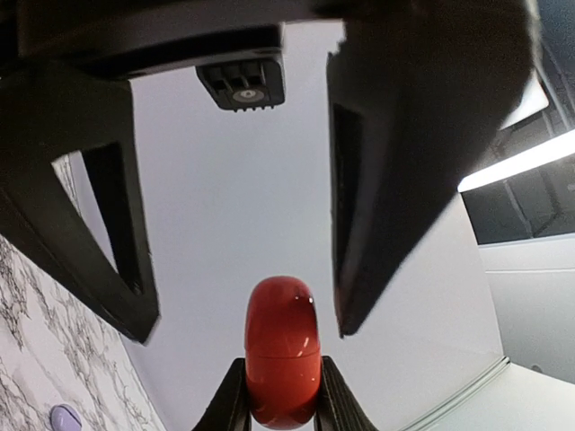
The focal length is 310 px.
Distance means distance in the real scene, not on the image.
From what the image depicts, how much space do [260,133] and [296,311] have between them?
0.69m

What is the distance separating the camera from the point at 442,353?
70.5cm

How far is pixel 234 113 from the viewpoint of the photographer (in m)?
0.73

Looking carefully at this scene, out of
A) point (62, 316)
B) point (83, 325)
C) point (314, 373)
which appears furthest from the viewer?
point (83, 325)

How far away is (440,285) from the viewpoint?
733 mm

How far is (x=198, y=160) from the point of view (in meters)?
0.70

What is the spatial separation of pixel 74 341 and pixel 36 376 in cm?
12.8

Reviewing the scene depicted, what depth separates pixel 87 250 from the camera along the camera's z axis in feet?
0.21

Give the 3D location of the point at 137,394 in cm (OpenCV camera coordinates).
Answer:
(-29.5, 37.5, 52.1)

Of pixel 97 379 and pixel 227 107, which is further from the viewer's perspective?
pixel 97 379

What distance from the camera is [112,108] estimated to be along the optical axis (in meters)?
0.08

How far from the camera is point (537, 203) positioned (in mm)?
1643

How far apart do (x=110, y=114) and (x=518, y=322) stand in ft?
8.07

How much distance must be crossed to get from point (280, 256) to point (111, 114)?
24.85 inches

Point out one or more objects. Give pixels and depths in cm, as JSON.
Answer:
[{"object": "purple case", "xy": [65, 417], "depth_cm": 26.5}]

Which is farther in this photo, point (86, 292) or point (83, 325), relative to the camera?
point (83, 325)

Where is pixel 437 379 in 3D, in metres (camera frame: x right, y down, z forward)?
(0.432, 0.455, 0.692)

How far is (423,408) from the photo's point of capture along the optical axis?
0.68m
